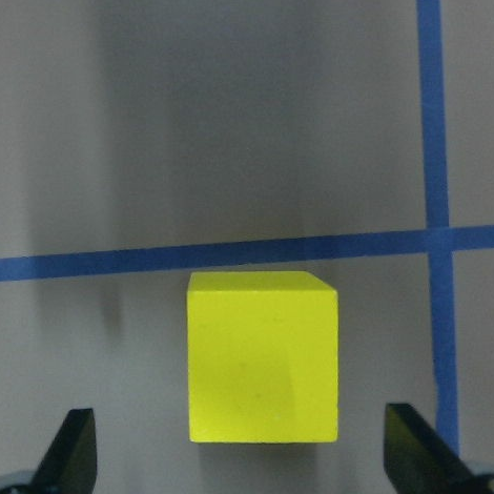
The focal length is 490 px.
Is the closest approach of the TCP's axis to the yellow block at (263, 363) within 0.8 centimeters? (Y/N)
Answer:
N
